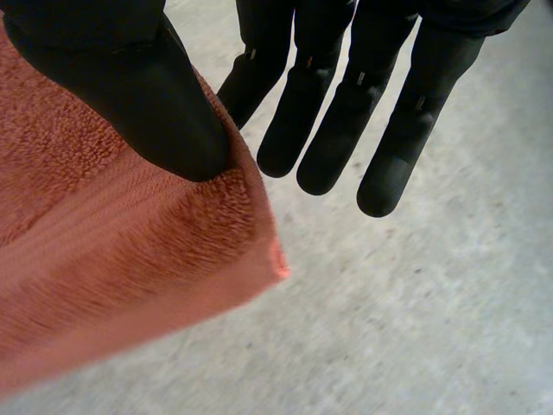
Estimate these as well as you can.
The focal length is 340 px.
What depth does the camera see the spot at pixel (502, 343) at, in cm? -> Approximately 67.3 cm.
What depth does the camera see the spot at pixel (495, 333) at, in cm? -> Approximately 67.3 cm.
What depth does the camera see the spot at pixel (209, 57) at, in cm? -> Approximately 59.6 cm.
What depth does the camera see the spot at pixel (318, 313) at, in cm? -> Approximately 57.5 cm.
